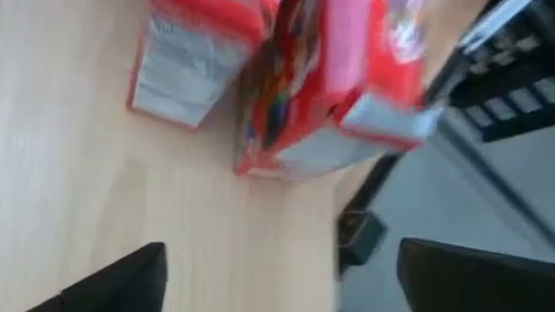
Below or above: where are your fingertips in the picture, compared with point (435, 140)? below
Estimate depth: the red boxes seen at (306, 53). 16.2 cm
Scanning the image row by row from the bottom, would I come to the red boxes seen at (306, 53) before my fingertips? no
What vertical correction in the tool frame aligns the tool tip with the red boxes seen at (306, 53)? up 4.8 cm
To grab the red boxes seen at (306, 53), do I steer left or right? right
